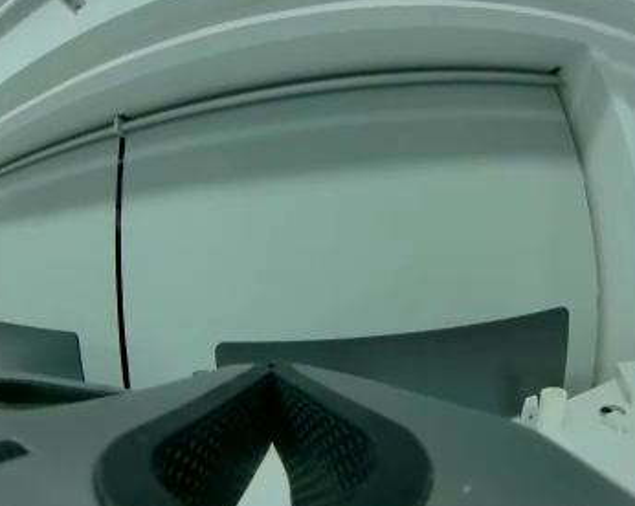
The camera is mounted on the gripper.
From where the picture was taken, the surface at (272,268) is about 83.3 centimeters away.
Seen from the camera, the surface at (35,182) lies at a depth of 89.5 centimeters.
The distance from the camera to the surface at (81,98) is 68.3 centimeters.
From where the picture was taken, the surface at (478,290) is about 80.4 centimeters away.
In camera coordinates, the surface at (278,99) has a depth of 86.0 centimeters.
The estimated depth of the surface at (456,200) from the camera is 81.9 centimeters.
